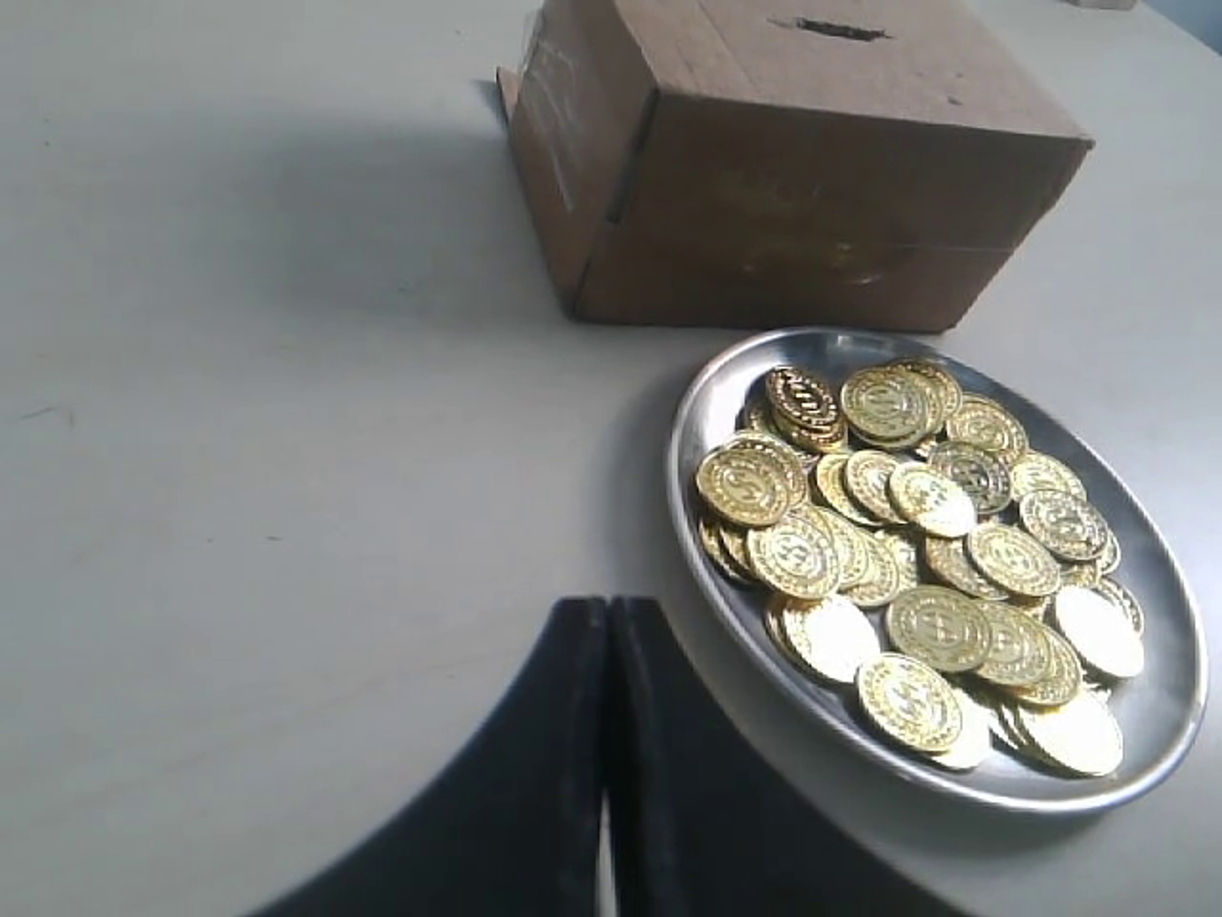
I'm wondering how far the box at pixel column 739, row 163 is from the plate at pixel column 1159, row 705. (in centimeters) 23.1
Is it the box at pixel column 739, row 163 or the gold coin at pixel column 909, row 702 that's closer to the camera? gold coin
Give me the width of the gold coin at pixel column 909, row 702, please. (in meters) 0.034
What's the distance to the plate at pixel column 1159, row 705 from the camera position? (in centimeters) 31.3
